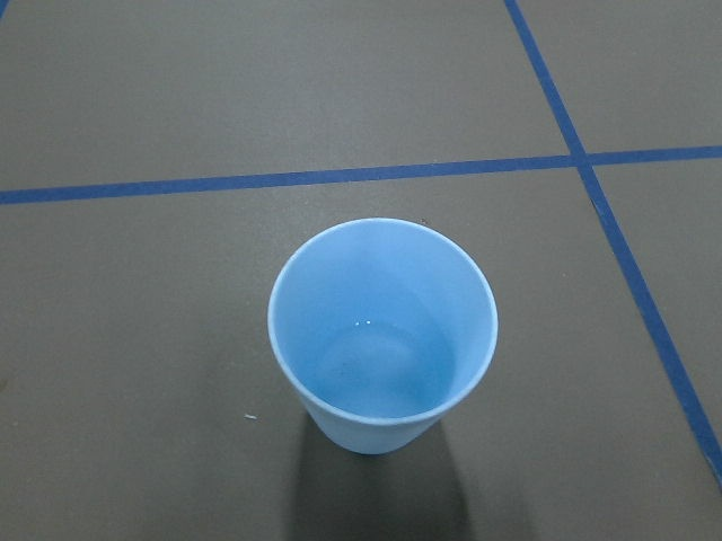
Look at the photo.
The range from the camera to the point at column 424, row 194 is 31 cm.
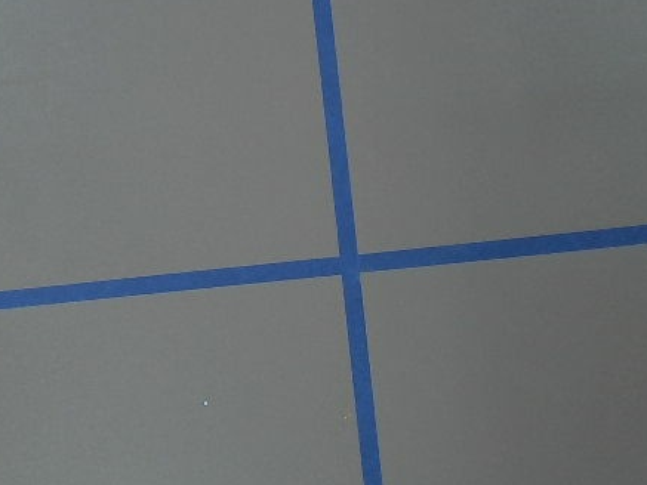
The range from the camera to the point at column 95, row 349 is 37 cm.
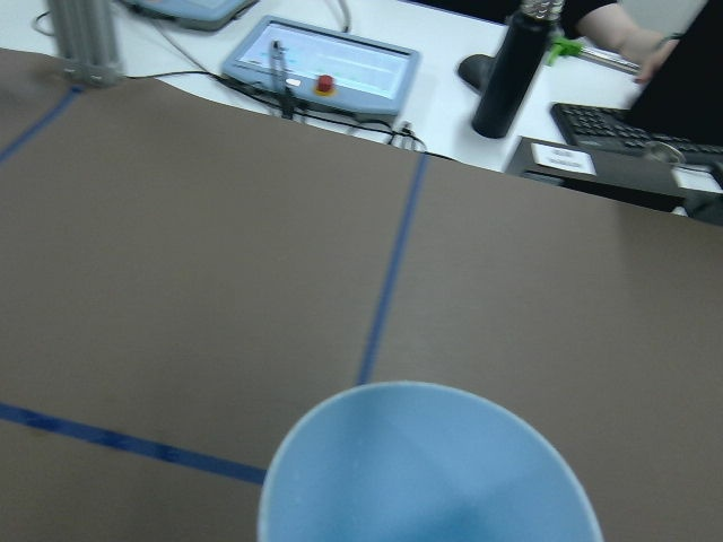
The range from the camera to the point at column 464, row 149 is 80 cm.
